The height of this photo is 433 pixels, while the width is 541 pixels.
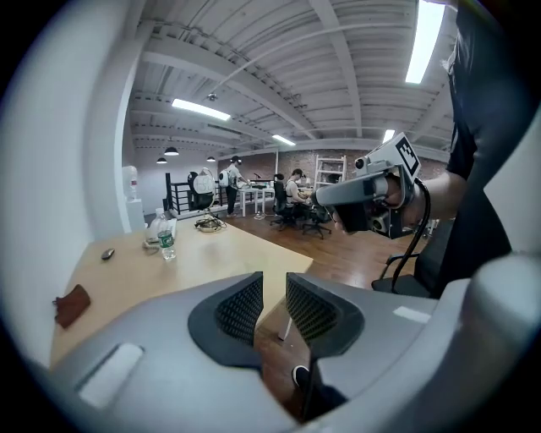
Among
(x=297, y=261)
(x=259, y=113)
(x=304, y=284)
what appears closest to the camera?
(x=304, y=284)

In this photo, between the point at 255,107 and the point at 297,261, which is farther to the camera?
the point at 255,107

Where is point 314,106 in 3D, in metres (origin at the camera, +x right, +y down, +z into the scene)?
(1.013, -2.595, 2.445)

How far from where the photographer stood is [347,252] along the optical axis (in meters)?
1.92

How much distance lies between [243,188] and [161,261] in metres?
3.11

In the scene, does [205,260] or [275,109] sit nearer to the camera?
[205,260]

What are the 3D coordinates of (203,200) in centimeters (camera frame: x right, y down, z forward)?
(-146.8, -29.5, 252.8)

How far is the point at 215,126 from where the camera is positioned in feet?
10.91

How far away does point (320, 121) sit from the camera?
3173 millimetres

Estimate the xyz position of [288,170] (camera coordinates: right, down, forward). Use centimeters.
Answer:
(67.8, -175.9, 498.3)

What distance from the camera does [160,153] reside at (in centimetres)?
406.0

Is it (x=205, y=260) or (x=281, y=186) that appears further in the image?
(x=281, y=186)

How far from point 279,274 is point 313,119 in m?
4.20

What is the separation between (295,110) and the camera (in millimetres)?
2657

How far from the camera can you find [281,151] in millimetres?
4896

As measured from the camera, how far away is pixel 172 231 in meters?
0.65

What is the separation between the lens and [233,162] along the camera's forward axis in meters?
3.15

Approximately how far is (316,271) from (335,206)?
5.253 ft

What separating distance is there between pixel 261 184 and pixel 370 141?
3951 millimetres

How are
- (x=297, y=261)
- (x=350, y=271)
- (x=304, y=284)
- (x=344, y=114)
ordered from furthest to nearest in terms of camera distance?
(x=344, y=114) → (x=350, y=271) → (x=297, y=261) → (x=304, y=284)

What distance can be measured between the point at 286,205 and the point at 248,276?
2570 millimetres

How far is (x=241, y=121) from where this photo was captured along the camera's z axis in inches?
137.61

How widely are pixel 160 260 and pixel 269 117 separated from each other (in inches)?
163.62
